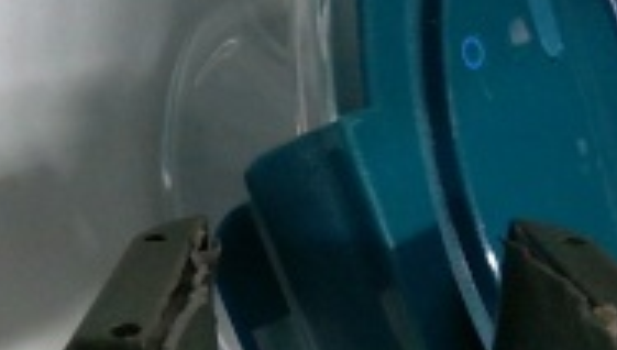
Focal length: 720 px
Prompt: What's the 3D distance the spot at <367, 166> to the spot at <272, 199>? Report lengths in centimeters.
Response: 1.3cm

Prompt: Not the pixel distance, the real one: how far is the spot at <186, 176> from the spot at <608, 173>? Report lengths in centimeters.
Response: 9.3cm

Prompt: Tell me the distance from the viewpoint to the spot at <608, 173>. Report lengths in centimeters.
Response: 16.1cm

Prompt: Which is further into the scene, the spot at <394, 104> or the spot at <84, 117>?
Response: the spot at <84, 117>

